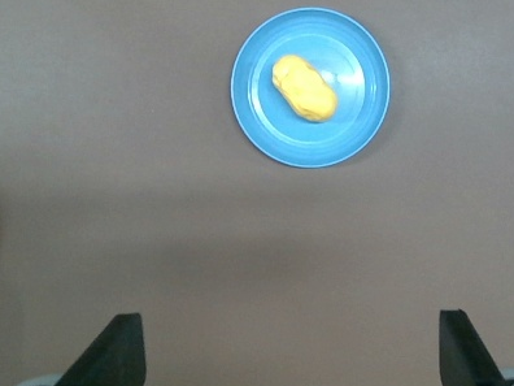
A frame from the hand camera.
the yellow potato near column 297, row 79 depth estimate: 590 millimetres
